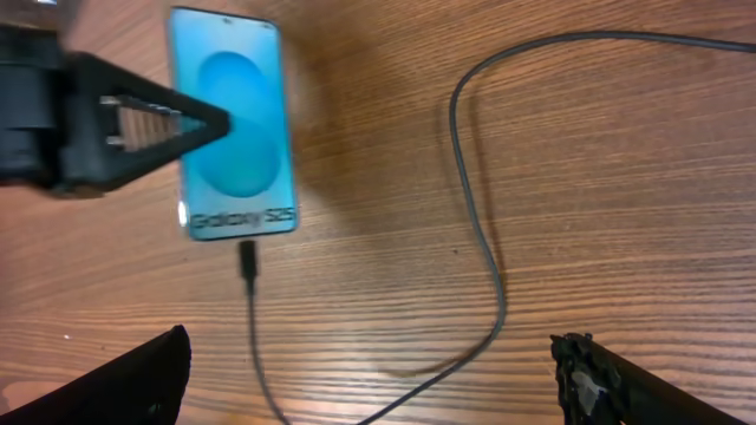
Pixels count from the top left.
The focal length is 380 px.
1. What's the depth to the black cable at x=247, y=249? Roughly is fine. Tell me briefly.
About 342 millimetres from the camera.
